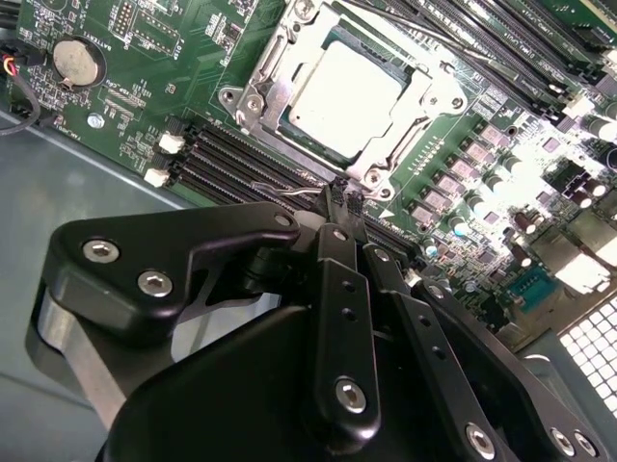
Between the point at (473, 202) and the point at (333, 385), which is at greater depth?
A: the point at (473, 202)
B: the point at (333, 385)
A
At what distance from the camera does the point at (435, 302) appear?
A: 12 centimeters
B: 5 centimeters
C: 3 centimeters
A
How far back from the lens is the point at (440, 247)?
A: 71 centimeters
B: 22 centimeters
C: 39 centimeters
B
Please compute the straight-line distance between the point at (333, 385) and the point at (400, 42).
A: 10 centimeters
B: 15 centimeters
B
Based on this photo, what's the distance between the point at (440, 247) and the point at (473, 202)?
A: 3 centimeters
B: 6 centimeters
A
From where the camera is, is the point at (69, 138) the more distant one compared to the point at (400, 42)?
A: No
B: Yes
B
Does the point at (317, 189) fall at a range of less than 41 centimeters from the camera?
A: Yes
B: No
A
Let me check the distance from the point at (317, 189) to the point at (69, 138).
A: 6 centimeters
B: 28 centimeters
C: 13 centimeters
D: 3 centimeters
C
